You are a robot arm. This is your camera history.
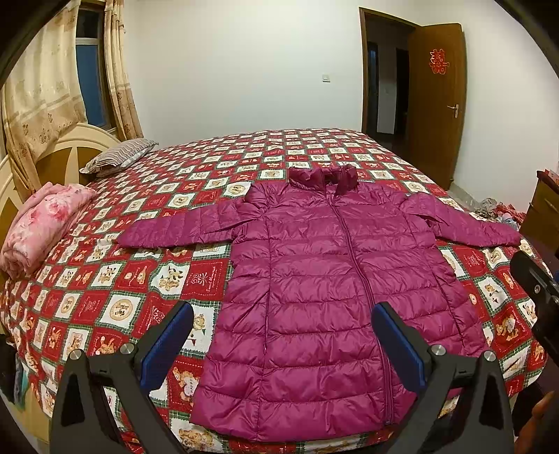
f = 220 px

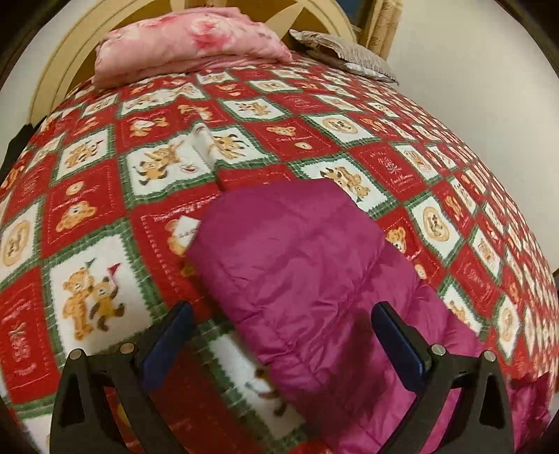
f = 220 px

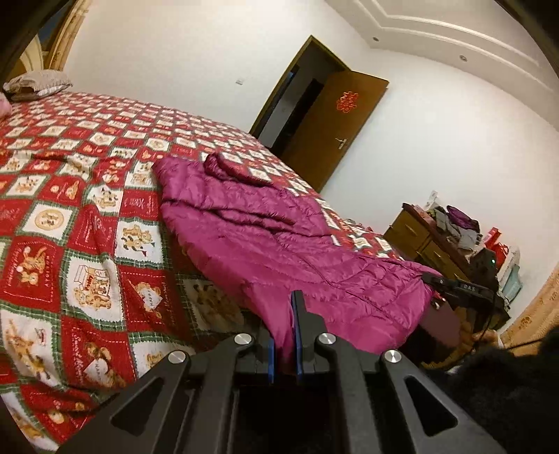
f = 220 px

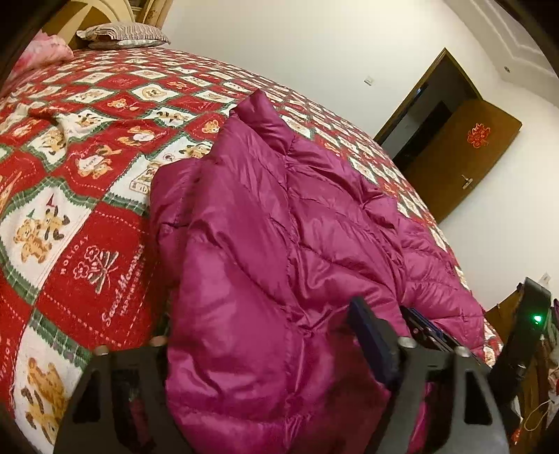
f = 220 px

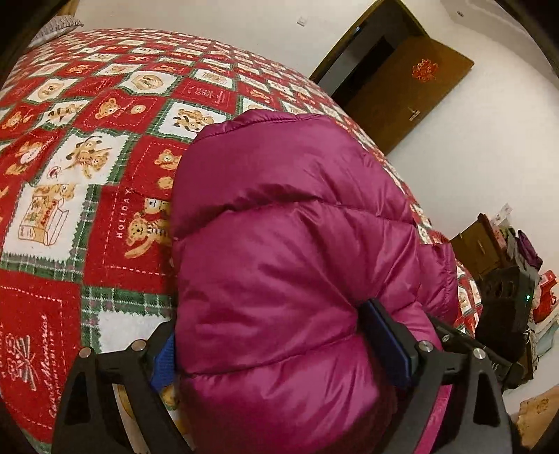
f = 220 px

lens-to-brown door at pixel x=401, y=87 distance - 66 inches
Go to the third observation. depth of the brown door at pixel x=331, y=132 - 99 inches
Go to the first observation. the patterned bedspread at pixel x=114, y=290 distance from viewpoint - 13 inches
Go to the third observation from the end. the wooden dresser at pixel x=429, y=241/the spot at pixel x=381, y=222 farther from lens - The spot at pixel x=381, y=222
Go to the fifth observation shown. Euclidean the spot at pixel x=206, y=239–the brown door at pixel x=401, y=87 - 107 inches
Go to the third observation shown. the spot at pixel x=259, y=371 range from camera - 3 inches
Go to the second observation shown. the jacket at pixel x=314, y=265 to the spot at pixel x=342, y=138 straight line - 9 inches
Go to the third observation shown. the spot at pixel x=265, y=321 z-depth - 4 inches
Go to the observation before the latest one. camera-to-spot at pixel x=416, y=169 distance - 91 inches
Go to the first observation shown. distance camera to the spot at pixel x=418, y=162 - 90 inches
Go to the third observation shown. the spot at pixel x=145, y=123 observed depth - 25 inches
